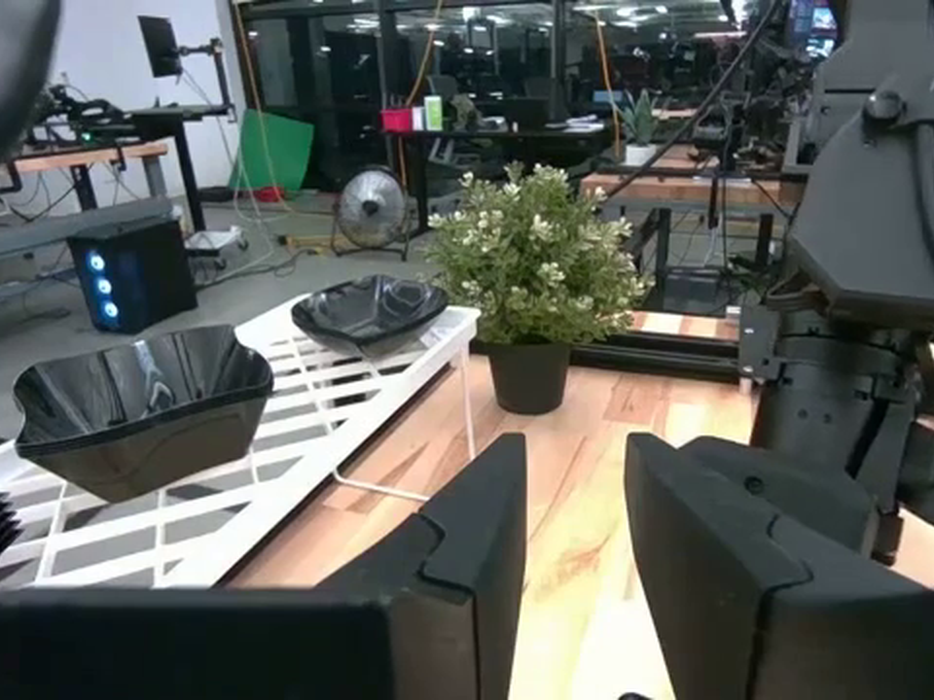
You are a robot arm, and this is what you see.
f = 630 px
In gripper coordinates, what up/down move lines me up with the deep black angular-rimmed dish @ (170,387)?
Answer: In the gripper's own frame, the vertical correction needed to align with the deep black angular-rimmed dish @ (170,387) is 5.6 cm down.
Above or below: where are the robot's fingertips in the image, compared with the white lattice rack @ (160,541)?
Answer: The robot's fingertips appear above the white lattice rack @ (160,541) in the image.
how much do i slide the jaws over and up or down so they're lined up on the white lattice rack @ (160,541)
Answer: Move 13.8 cm left and 8.2 cm down to align with the white lattice rack.
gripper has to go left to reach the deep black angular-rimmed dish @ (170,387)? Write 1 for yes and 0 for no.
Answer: 1
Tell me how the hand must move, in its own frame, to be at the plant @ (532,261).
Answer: In the end effector's own frame, reaching the plant @ (532,261) takes a move of 0.3 cm left, 4.6 cm down and 40.6 cm forward.
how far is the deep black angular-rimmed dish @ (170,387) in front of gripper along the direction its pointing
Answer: Around 16.9 cm forward.
